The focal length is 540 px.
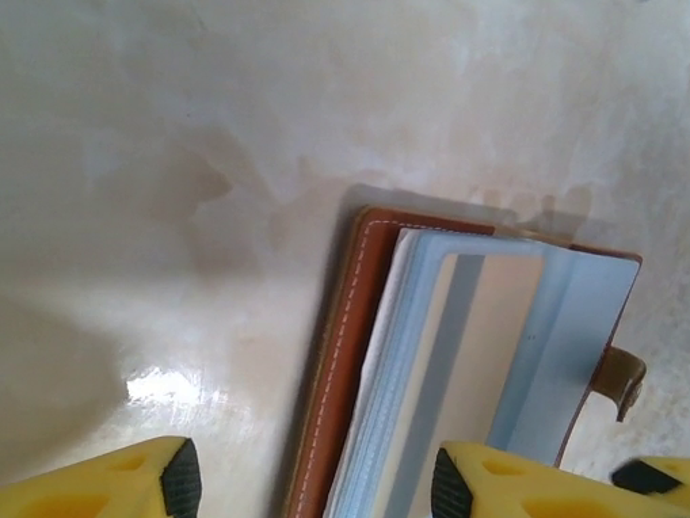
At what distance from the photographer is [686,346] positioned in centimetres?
40.5

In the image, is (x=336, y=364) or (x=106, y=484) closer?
(x=106, y=484)

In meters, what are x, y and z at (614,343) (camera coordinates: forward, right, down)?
(0.287, 0.141, 0.045)

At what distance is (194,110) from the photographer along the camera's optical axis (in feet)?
0.293

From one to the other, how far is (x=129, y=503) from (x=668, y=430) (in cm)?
51.9

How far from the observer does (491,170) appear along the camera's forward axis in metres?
0.156

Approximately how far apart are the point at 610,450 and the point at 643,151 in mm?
219

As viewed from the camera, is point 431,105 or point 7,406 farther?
point 431,105

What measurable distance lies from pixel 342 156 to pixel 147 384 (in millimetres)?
61

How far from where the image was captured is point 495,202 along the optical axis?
0.163m

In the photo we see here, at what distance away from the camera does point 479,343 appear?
15.5cm

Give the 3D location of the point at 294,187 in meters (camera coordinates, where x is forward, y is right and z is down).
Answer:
(0.109, -0.010, -0.014)

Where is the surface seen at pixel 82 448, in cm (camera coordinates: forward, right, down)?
(9.3, -4.8, 3.5)

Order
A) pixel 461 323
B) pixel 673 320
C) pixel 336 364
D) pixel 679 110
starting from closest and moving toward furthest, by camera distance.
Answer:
pixel 336 364 < pixel 461 323 < pixel 679 110 < pixel 673 320

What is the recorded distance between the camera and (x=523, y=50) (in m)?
0.149

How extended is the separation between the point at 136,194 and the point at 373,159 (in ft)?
0.182

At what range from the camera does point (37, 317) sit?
81 millimetres

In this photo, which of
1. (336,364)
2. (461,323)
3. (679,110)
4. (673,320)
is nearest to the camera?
(336,364)

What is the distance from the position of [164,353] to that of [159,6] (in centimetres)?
6.0

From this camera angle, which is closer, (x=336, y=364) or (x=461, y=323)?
(x=336, y=364)

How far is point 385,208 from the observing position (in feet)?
0.413

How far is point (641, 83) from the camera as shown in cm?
20.7
